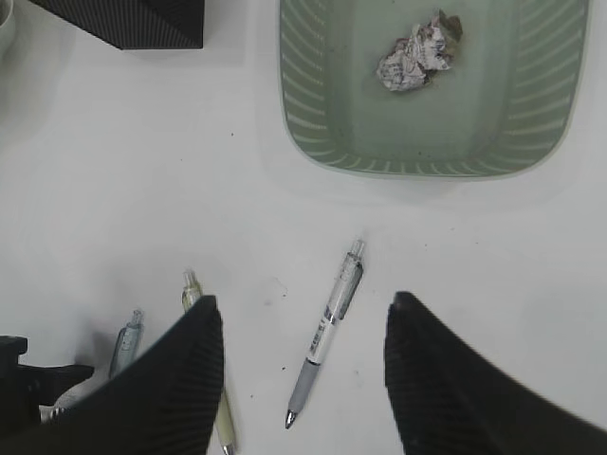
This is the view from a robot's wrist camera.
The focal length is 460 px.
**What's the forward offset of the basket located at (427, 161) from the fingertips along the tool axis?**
The basket located at (427, 161) is 8 in ahead.

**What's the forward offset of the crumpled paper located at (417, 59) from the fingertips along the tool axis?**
The crumpled paper located at (417, 59) is 9 in ahead.

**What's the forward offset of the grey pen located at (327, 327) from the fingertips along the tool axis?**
The grey pen located at (327, 327) is 7 in ahead.

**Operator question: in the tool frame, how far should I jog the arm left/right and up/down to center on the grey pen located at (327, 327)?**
To center the grey pen located at (327, 327) on the tool axis, the gripper moves 1 in right and 6 in down.

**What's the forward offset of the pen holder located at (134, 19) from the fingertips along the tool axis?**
The pen holder located at (134, 19) is 9 in ahead.

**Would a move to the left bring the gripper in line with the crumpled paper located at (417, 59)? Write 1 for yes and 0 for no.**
0

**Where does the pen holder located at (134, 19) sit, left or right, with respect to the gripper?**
Looks like left.

